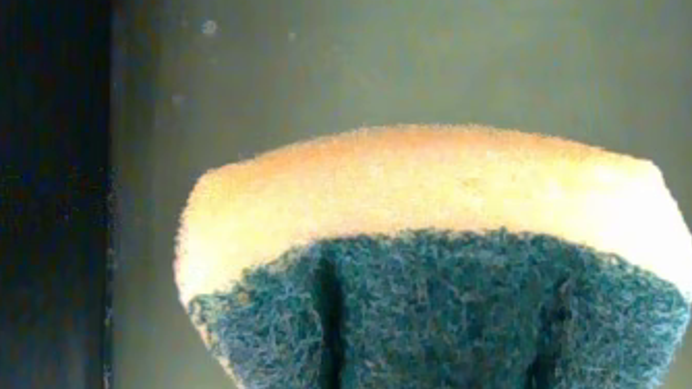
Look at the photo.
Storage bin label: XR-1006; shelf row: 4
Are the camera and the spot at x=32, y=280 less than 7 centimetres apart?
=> No
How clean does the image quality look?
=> Grainy, with some overly bright patches
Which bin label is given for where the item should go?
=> The bin label is XR-1006.
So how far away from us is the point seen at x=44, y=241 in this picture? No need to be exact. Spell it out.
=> Seventeen centimetres
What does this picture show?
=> It shows a close-up of a two-layer scrubbing sponge, yellowish foam on top and dark green scourer below, against a plain grey-green background.
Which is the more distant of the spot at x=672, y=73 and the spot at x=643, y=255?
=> The spot at x=672, y=73
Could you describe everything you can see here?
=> A sponge with a pale yellow-orange foam layer and a rough dark green scouring layer fills much of the lower part of the view. The green side has two dark vertical grooves. Behind it is a plain grey-green surface, with a very dark strip along the left side.
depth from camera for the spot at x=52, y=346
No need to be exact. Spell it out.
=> Seventeen centimetres
